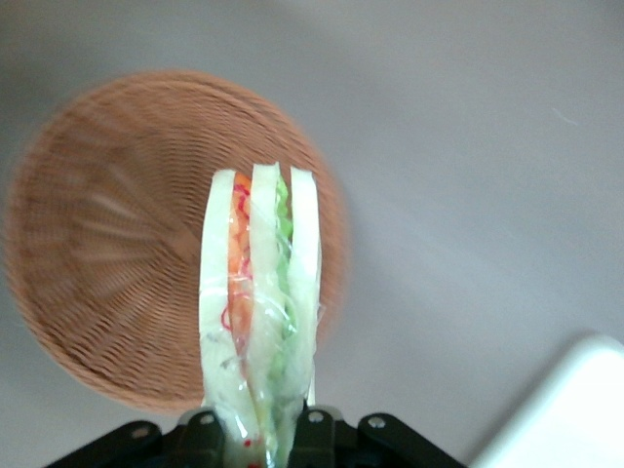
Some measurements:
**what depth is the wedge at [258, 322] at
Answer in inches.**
4.8 inches from the camera.

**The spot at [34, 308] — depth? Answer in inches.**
Approximately 12.1 inches.

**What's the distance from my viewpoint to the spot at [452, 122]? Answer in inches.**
Maybe 13.9 inches.

